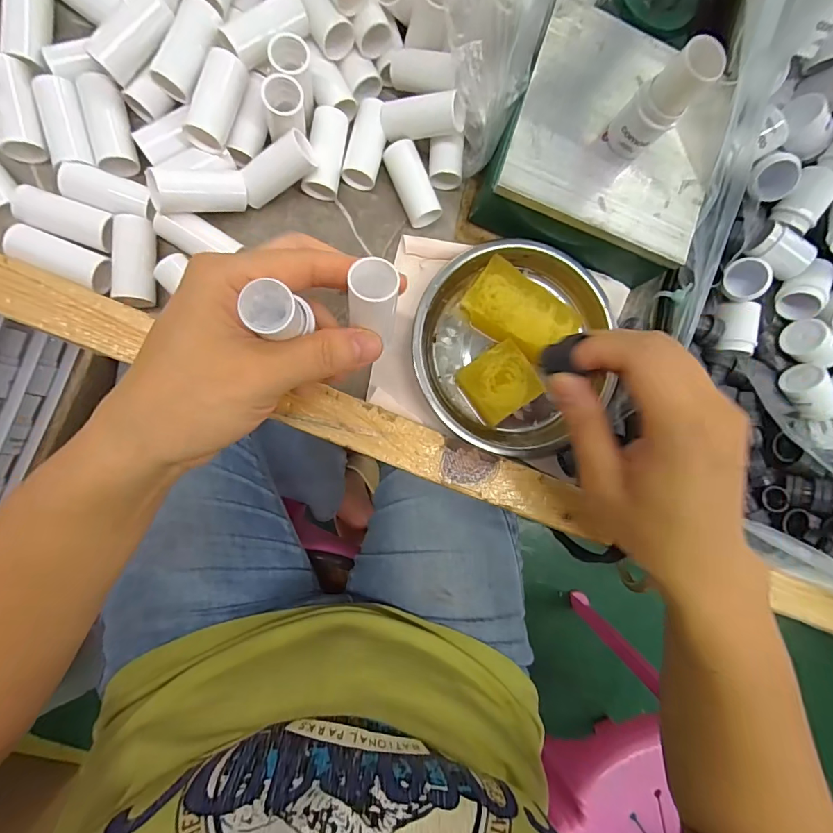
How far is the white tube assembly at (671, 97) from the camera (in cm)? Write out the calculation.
Endpoints: (720, 43), (612, 152)
Physical size ≈ 7.9 cm
Apparent size = √((720 - 612)² + (152 - 43)²) = 153 px
Focal length ≈ 440 px
Depth = focal length · physical size / apparent size = 440 · 7.9 / 153 = 22.7 cm
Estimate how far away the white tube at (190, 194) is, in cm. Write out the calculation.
Endpoints: (149, 190), (246, 190)
Physical size ≈ 5.2 cm
Apparent size = 246 - 149 = 97 px
Depth = focal length · physical size / apparent size = 440 · 5.2 / 97 = 23.6 cm
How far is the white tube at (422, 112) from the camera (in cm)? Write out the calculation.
Endpoints: (381, 123), (464, 110)
Physical size ≈ 4.9 cm
Apparent size = √((464 - 381)² + (123 - 110)²) = 84 px
Depth = focal length · physical size / apparent size = 440 · 4.9 / 84 = 25.7 cm
